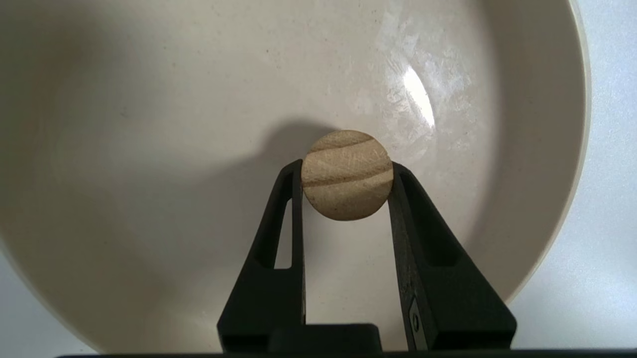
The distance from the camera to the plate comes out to 12.6 cm.
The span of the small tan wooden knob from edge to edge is 3.1 cm.
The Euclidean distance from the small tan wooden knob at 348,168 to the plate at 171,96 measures 7.6 cm.
